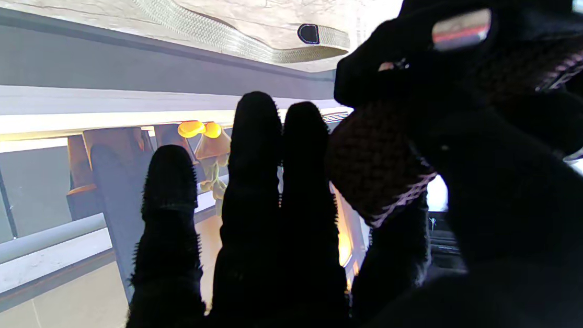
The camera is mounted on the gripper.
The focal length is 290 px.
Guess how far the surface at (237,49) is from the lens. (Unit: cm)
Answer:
47.0 cm
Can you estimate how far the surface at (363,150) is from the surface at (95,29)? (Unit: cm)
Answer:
43.9 cm
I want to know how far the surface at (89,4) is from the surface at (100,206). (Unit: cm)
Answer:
23.4 cm
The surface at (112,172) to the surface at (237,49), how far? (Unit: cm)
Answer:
26.6 cm
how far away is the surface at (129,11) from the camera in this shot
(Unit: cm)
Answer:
34.3 cm
